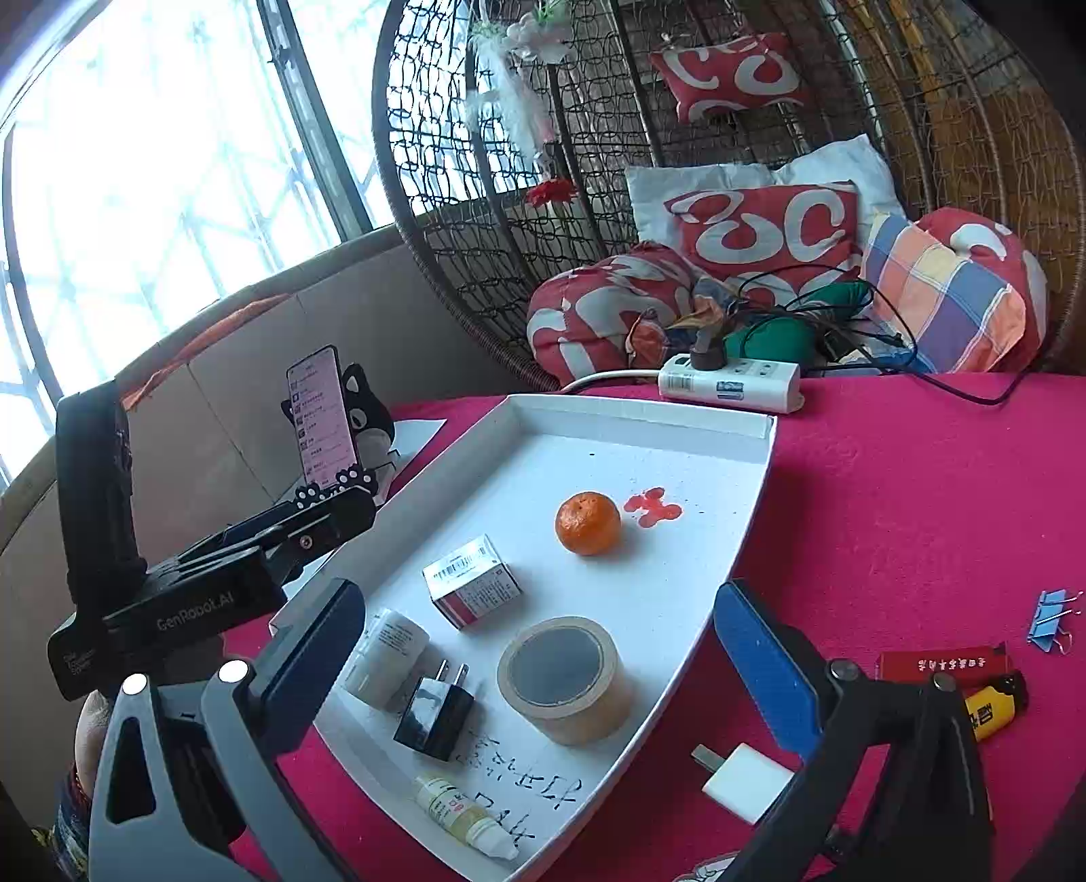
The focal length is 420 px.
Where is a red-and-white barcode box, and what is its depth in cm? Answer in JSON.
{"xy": [472, 587], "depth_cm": 23.9}
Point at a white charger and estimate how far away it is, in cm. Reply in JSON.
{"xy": [744, 781], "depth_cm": 10.8}
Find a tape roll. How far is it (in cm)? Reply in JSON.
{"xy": [564, 679], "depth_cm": 15.5}
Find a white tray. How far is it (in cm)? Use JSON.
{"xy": [679, 421], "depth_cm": 30.2}
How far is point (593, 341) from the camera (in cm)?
45.6
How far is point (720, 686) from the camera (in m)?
0.166
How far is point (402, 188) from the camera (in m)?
0.479
